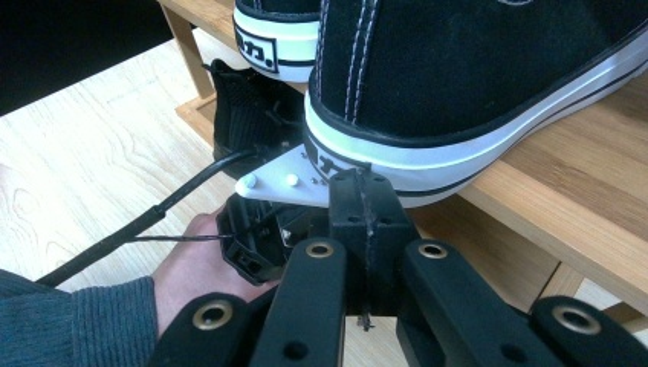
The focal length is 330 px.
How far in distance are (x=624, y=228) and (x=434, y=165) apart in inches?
2.87

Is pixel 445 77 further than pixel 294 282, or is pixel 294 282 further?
pixel 445 77

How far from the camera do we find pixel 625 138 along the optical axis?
0.15 m

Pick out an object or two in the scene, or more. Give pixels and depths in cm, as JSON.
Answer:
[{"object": "black-and-white sneaker", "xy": [473, 84], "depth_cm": 11.2}]

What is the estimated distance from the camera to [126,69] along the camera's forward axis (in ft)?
1.67

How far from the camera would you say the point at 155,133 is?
42.2 centimetres

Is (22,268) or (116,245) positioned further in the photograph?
(22,268)

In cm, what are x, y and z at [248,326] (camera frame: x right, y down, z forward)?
(-1.3, 2.5, 5.7)

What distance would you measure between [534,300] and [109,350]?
0.32m

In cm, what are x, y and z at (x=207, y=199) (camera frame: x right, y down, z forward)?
(-12.6, 1.8, 35.9)

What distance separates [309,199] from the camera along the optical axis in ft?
0.61

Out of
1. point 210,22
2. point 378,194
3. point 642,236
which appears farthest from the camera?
point 210,22

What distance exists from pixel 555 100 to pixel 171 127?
41.6 centimetres

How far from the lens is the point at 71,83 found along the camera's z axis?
53.7 centimetres

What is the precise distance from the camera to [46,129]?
433 mm

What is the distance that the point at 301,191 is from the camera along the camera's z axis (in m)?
0.18

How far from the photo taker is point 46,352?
0.638 feet

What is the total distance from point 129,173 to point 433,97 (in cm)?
37.8
